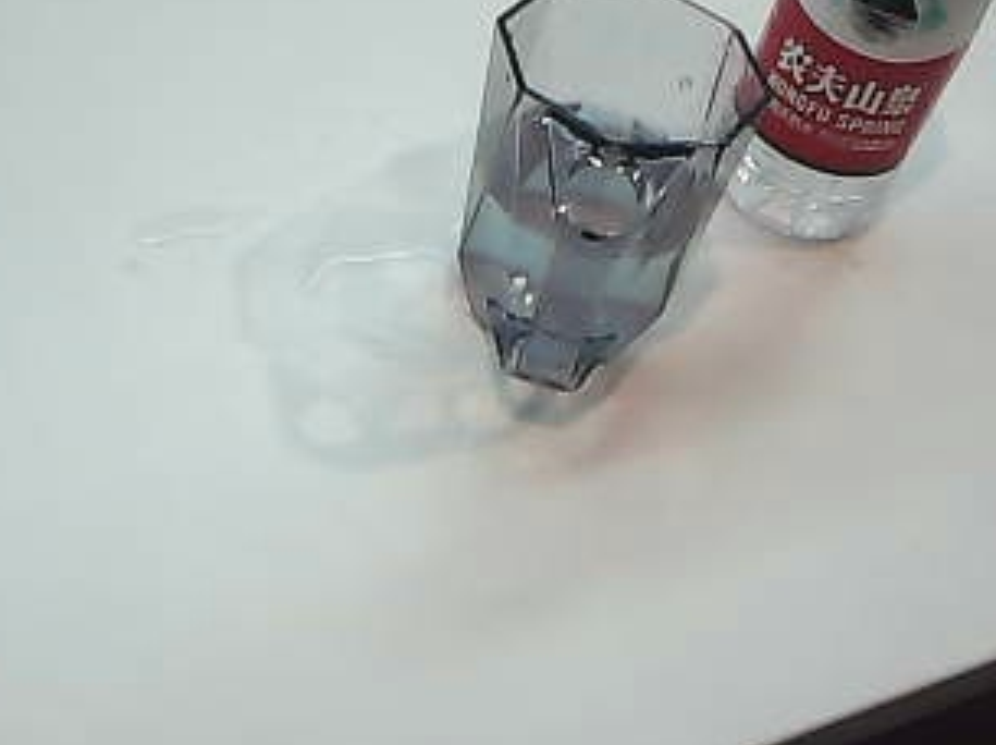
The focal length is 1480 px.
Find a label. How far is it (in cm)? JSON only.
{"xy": [870, 27], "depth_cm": 47.6}
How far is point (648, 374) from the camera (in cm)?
48.4
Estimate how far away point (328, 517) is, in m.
0.423
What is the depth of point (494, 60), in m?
0.426
